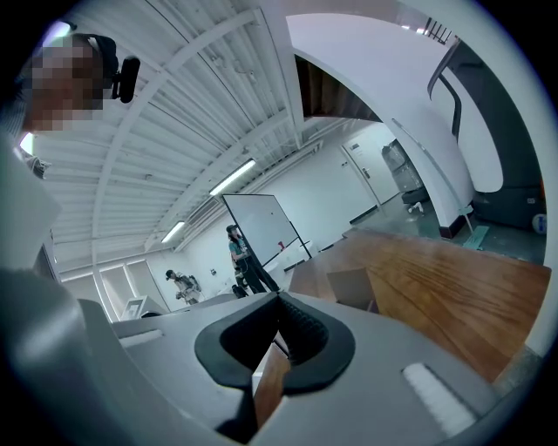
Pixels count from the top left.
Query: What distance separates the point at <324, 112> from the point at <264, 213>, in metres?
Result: approximately 2.18m
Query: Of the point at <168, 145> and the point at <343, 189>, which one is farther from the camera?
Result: the point at <343, 189>
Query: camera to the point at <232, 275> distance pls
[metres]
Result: approximately 3.95m
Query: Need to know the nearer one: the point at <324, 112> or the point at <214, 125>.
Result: the point at <214, 125>
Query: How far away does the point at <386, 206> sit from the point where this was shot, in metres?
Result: approximately 2.67m
